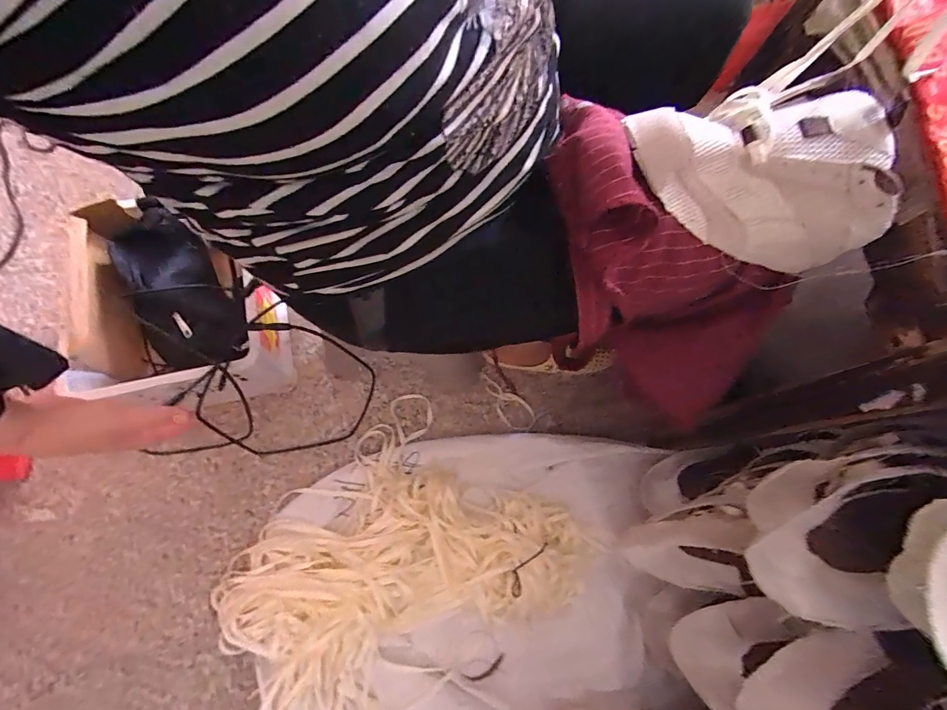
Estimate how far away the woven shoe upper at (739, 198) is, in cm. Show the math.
Opposite edges: (636, 163), (895, 138)
True size: about 20.1 cm
Size in the image = sqrt((895 - 636)^2 + (163 - 138)^2) = 260 px
Focal length: about 400 px
Depth = focal length * true size / size in the image = 400 * 20.1 / 260 = 30.9 cm
